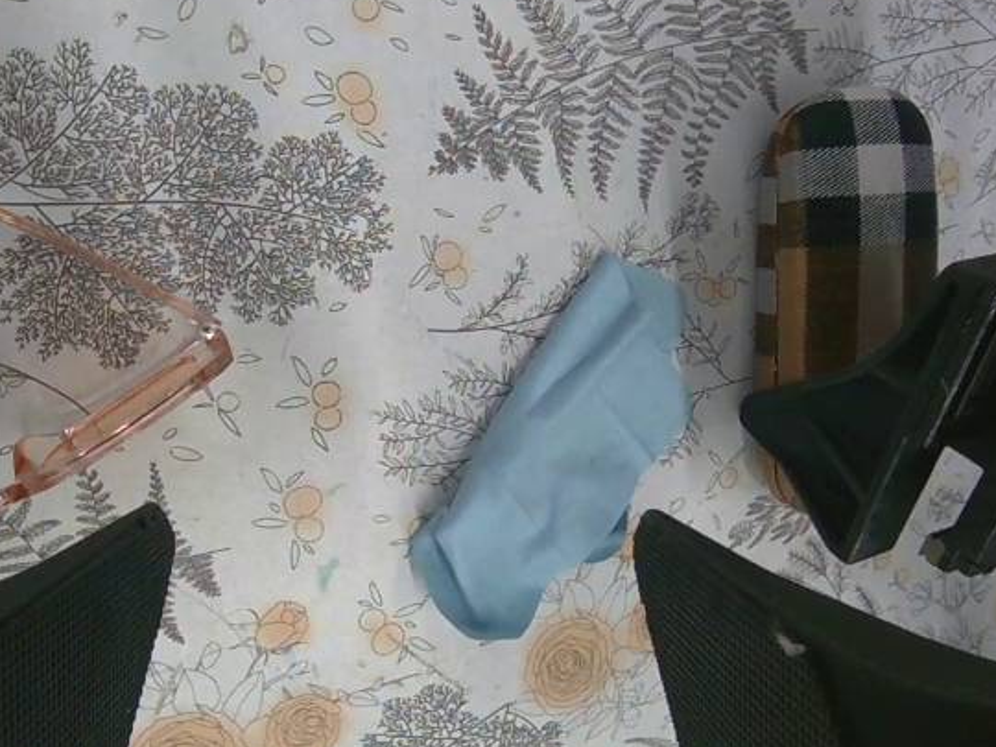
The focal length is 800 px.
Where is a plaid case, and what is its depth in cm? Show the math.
Location: (851, 213)
Opposite edges: (758, 237), (936, 237)
Size in pixels = 936 - 758 = 178 px
Real size: about 6.1 cm
Depth = focal length * real size / size in pixels = 800 * 6.1 / 178 = 27.4 cm
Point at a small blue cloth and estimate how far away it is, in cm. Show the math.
Location: (594, 410)
Opposite edges: (460, 630), (680, 291)
Size in pixels = sqrt((680 - 460)^2 + (630 - 291)^2) = 404 px
Real size: about 14.8 cm
Depth = focal length * real size / size in pixels = 800 * 14.8 / 404 = 29.3 cm
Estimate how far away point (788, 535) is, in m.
0.336
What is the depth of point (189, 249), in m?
0.238
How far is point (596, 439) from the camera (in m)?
0.292
